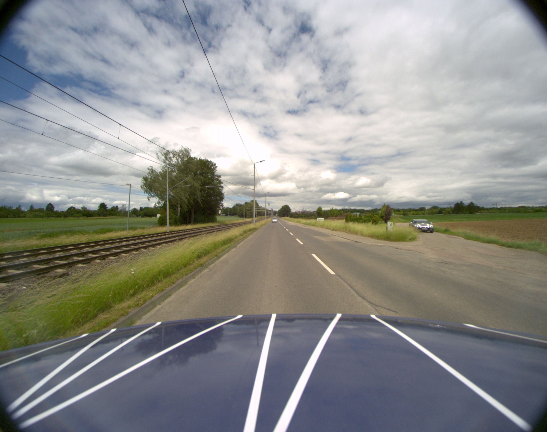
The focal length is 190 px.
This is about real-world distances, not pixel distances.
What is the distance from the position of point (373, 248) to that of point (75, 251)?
15.8 meters

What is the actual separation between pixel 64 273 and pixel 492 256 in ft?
53.6

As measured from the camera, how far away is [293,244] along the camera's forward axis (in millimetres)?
11634

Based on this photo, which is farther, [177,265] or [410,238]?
[410,238]

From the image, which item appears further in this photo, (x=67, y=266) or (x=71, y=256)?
(x=71, y=256)

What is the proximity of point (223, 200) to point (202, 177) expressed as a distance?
8.40 meters

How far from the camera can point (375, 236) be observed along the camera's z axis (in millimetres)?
14004

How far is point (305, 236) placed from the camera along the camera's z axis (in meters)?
16.0

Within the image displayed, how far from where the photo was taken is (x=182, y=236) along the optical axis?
1804cm

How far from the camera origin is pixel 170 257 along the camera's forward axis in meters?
6.74

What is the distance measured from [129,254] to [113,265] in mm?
1934

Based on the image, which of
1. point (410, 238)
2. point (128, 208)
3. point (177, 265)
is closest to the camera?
point (177, 265)

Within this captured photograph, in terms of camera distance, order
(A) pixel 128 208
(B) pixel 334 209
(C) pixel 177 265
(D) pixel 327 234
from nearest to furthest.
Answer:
(C) pixel 177 265, (D) pixel 327 234, (A) pixel 128 208, (B) pixel 334 209

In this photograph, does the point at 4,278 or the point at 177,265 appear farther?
the point at 4,278

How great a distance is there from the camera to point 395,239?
488 inches

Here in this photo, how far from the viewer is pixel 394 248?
1055 cm

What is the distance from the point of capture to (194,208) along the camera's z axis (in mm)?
48978

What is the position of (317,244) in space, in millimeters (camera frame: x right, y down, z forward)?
(2636, 1584, 11695)

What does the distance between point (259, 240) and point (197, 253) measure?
25.6 feet

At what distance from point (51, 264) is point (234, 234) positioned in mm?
7726

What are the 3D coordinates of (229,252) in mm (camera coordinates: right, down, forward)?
(-2187, 1662, 9381)

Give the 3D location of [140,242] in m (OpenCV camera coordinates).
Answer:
(-9.54, 1.76, 13.69)

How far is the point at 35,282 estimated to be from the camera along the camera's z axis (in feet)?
17.7
